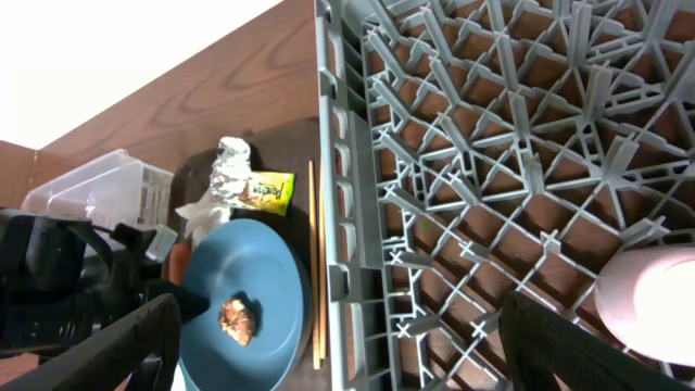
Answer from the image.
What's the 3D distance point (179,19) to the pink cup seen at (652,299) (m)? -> 0.674 metres
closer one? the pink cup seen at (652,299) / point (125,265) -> The pink cup seen at (652,299)
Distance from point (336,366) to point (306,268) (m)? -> 0.159 metres
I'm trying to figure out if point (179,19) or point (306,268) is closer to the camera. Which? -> Point (306,268)
